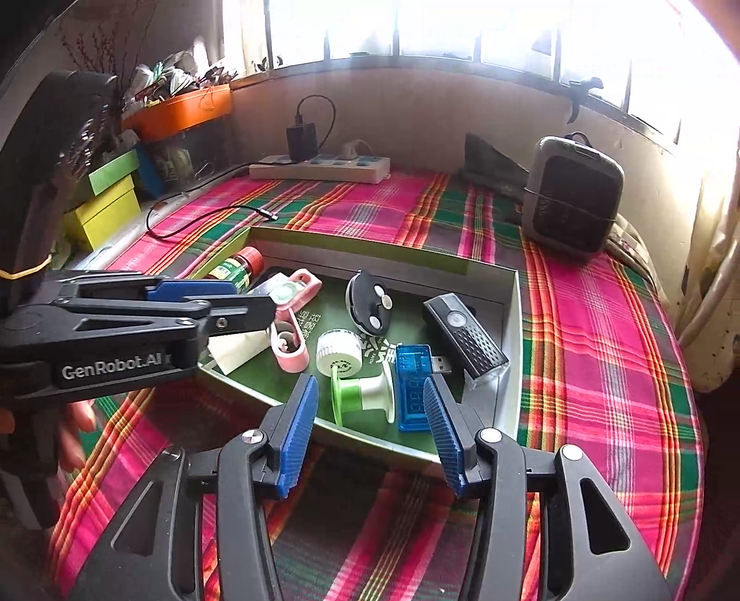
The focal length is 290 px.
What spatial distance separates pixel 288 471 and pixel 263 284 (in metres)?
0.18

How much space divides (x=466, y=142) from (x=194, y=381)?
0.50 m

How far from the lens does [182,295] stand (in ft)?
0.45

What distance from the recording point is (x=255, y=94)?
0.46m

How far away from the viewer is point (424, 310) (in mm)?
192

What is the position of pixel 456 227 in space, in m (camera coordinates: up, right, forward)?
(0.093, 0.099, 0.299)

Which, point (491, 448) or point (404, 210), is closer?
point (491, 448)

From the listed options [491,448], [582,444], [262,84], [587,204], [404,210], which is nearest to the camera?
[491,448]

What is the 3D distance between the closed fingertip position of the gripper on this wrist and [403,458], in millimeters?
36

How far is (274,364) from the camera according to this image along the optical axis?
0.18m

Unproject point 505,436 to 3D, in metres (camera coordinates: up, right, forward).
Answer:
(-0.038, 0.042, 0.074)

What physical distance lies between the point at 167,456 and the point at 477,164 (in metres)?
0.52

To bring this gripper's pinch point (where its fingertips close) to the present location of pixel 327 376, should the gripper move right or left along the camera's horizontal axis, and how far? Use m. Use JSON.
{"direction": "left", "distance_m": 0.027}

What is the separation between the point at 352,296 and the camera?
0.18m

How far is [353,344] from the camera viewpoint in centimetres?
16.2

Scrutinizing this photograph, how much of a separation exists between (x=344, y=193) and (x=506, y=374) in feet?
1.08

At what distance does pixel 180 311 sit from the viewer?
89mm

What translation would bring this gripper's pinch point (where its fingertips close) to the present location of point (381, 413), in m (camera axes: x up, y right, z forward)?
(-0.023, 0.007, 0.029)

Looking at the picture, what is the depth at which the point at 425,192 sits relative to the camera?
0.39 m

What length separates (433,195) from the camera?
38.1 centimetres

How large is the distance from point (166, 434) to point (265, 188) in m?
0.41

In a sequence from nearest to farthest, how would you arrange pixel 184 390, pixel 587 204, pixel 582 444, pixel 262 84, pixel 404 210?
pixel 582 444 → pixel 184 390 → pixel 587 204 → pixel 404 210 → pixel 262 84

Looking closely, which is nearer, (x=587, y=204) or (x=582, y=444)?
(x=582, y=444)

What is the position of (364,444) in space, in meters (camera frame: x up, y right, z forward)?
(-0.059, -0.002, 0.117)

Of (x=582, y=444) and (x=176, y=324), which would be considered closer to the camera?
(x=176, y=324)

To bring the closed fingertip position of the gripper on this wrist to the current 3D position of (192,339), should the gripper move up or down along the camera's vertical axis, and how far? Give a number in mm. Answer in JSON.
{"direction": "up", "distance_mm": 27}

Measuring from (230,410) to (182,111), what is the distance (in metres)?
0.56
